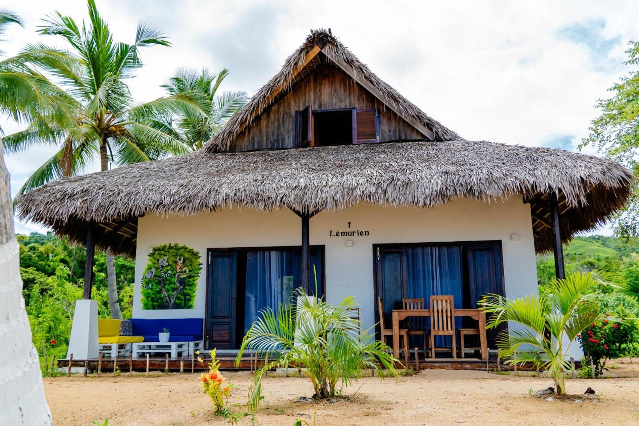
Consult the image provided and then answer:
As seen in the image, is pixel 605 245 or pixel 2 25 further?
pixel 605 245

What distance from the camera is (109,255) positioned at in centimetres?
1256

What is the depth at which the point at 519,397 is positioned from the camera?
4.95 metres

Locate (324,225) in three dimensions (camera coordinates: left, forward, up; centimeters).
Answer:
(-8, 871, -19)

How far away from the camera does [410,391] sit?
5.45 metres

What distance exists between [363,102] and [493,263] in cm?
338

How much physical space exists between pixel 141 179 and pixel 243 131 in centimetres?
208

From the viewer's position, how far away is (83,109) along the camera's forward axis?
13410 millimetres

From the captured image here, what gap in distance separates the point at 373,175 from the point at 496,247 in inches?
90.7

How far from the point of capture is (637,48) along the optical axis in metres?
12.0

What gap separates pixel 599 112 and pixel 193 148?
11976 mm

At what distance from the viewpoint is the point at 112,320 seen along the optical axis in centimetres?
816

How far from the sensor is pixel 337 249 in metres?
8.63

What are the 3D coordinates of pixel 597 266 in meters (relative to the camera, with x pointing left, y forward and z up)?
(-10.38, 21.08, -1.97)

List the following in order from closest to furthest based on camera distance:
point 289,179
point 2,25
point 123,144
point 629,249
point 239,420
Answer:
point 239,420 < point 289,179 < point 2,25 < point 123,144 < point 629,249

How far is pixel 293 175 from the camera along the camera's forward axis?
25.1 feet

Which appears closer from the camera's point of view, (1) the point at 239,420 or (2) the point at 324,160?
(1) the point at 239,420

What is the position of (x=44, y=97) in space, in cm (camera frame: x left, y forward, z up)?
(550, 1110, 231)

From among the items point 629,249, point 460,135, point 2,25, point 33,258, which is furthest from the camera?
point 629,249

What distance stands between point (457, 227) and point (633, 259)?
1575 centimetres

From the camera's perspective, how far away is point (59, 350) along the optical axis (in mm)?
12752

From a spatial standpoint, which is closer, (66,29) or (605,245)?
(66,29)

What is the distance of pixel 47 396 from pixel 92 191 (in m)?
3.18
